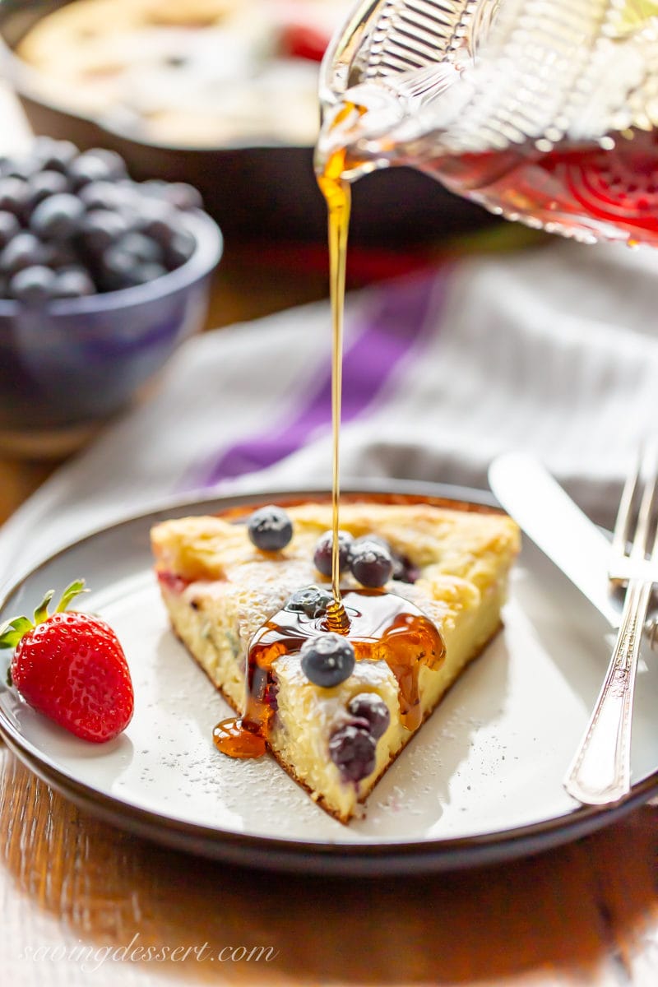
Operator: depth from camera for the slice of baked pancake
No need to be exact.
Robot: 0.49 metres
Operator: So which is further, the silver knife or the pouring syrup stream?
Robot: The silver knife
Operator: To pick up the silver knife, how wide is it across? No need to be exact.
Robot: 0.02 metres
